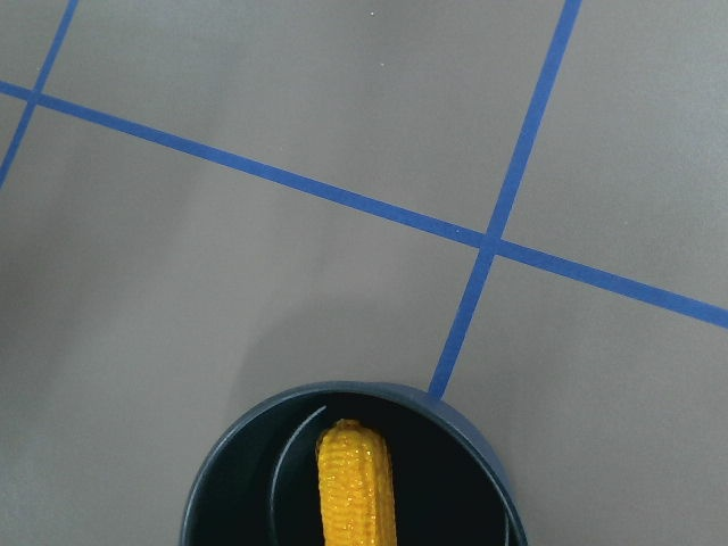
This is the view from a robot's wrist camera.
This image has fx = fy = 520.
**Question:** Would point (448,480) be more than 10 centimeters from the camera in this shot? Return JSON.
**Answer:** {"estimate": true}

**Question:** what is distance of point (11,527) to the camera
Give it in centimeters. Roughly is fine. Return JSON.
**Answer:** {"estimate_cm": 39}

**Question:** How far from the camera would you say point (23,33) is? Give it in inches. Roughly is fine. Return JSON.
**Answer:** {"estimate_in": 18}

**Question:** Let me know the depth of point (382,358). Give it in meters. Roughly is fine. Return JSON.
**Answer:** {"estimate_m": 0.34}

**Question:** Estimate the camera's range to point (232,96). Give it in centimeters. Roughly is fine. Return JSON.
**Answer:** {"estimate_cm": 39}

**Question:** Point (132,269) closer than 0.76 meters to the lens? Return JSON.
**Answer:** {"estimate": true}

